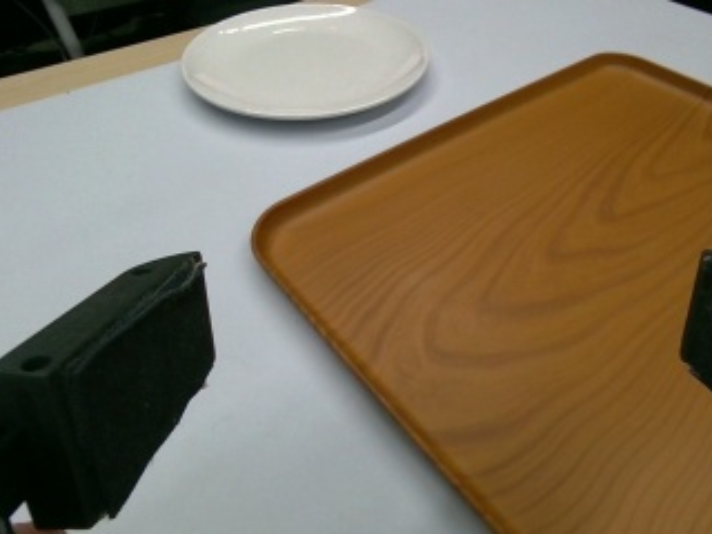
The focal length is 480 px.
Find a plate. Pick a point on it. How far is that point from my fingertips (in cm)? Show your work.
Where the fingertips would meet: pixel (457, 275), depth: about 11.2 cm
Plate: pixel (303, 58), depth: about 41.5 cm
Forward = object depth - fingertip depth = 41.5 - 11.2 = 30.3 cm
Right of the fingertips: about -10.5 cm
Down from the fingertips: about -18.2 cm
Total distance = sqrt(forward^2 + right^2 + down^2) = sqrt(30.3^2 + (-10.5)^2 + (-18.2)^2) = 36.9 cm
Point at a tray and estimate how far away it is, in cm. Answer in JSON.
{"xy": [566, 254], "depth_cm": 27.2}
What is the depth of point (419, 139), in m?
0.33
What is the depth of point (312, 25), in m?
0.45
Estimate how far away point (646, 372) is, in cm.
22.5
